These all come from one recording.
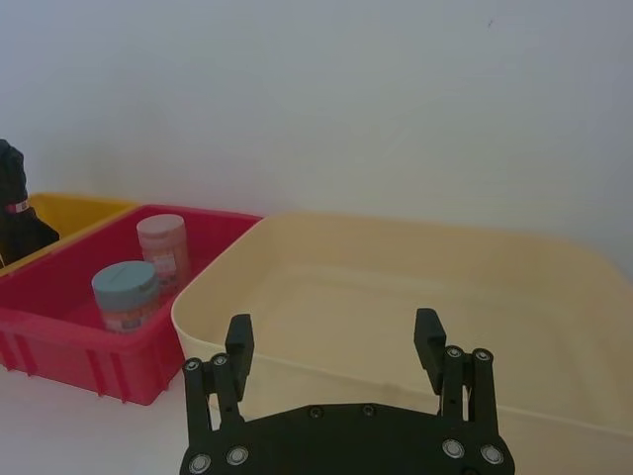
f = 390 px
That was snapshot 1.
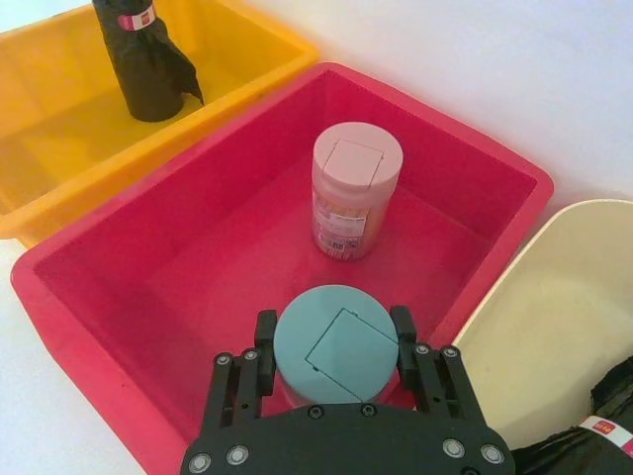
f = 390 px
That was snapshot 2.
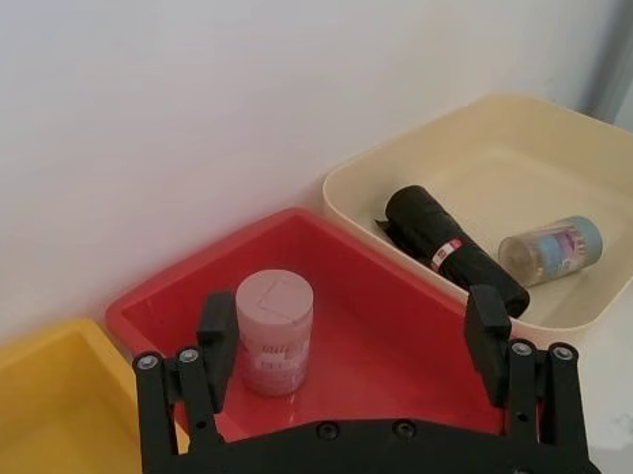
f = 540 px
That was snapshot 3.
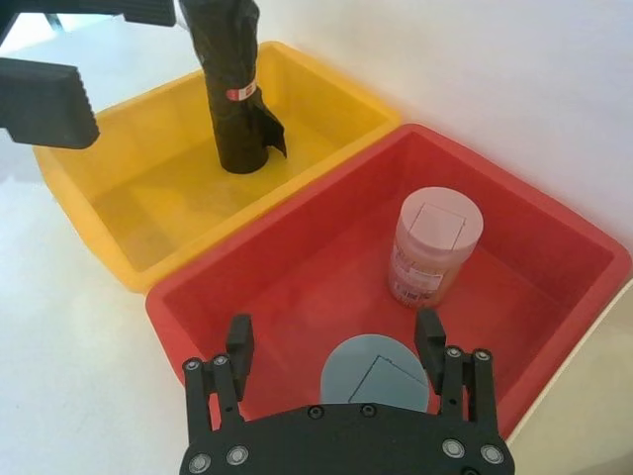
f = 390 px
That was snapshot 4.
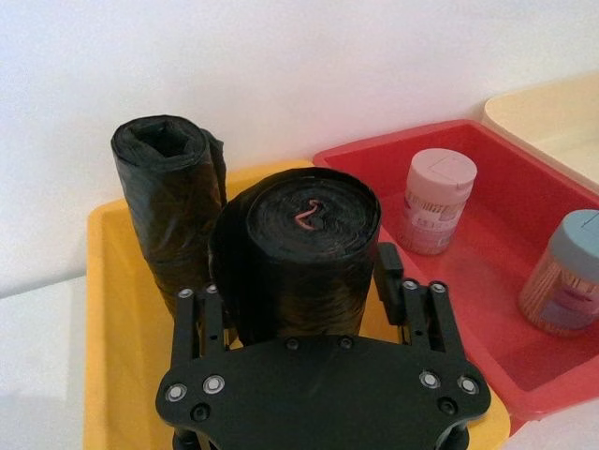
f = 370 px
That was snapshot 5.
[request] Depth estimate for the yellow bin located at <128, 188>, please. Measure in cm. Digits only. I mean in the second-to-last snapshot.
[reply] 35.7
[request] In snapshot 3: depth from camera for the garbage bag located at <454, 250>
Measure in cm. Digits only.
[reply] 46.0
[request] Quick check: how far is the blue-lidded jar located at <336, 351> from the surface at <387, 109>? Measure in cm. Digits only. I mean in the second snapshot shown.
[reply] 18.7
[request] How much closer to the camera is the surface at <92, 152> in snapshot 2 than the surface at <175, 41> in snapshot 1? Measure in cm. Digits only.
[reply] 12.5
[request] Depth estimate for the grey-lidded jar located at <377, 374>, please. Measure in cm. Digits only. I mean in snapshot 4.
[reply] 17.7
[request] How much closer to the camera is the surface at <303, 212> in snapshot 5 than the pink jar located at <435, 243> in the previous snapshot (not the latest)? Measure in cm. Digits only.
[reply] 8.9
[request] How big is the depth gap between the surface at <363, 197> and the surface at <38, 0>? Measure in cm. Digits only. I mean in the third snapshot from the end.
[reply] 28.3
